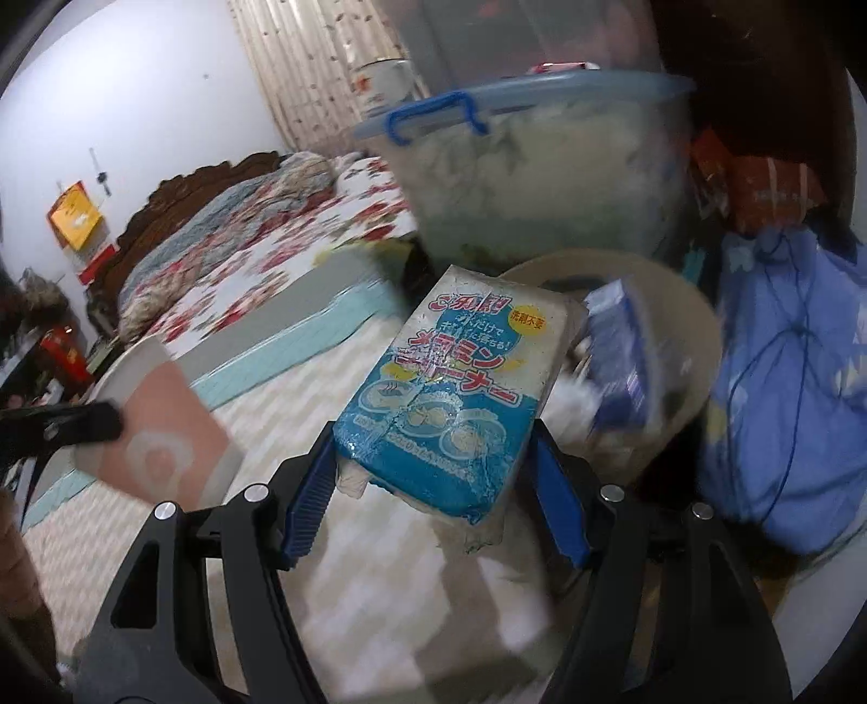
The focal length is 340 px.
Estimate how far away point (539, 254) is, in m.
0.398
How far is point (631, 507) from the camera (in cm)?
6.5
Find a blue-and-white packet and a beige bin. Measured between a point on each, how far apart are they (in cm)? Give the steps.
Blue-and-white packet: pixel (450, 390), depth ≈ 10.9 cm
Beige bin: pixel (672, 304), depth ≈ 23.8 cm
Difference across the image ≈ 21.2 cm
Depth difference = 23.8 - 10.9 = 12.9 cm
Total distance = √(difference across the image² + depth difference²) = √(21.2² + 12.9²) = 24.8 cm
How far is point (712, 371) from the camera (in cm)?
16.8
